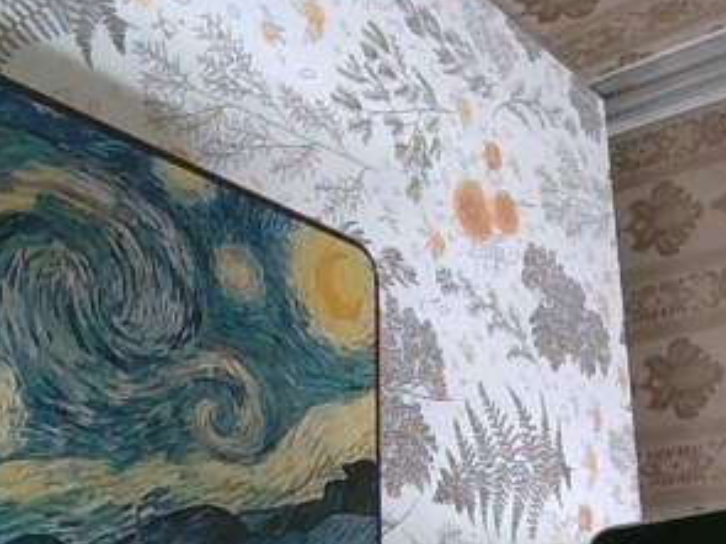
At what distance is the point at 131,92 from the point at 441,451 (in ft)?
0.802

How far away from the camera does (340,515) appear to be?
0.323 m

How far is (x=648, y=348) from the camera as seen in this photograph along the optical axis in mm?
795

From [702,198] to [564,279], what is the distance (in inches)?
7.58

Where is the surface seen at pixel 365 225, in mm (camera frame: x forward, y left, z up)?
(518, -2, 24)

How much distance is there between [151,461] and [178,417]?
0.63 inches

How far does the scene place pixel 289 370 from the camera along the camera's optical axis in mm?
321

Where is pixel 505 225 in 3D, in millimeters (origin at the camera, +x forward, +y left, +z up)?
(639, -95, 31)

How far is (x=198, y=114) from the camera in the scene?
44.2cm

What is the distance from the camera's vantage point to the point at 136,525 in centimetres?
26.1

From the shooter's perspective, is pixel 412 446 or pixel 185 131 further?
pixel 412 446

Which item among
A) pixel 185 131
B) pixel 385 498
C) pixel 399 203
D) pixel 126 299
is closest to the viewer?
pixel 126 299

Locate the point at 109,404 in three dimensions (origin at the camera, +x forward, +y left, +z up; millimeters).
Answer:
(265, 68, -36)

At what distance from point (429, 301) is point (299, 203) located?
0.108 meters

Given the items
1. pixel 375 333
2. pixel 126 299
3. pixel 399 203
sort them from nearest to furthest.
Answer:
pixel 126 299
pixel 375 333
pixel 399 203

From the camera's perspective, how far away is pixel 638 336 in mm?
804

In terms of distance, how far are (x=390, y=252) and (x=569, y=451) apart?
212mm

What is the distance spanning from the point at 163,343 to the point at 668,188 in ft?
2.080

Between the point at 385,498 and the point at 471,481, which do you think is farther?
the point at 471,481

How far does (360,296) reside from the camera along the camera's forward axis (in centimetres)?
36.0

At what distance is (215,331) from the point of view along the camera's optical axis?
300 millimetres

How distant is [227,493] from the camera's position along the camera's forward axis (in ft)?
0.945

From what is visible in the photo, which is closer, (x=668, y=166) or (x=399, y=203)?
(x=399, y=203)
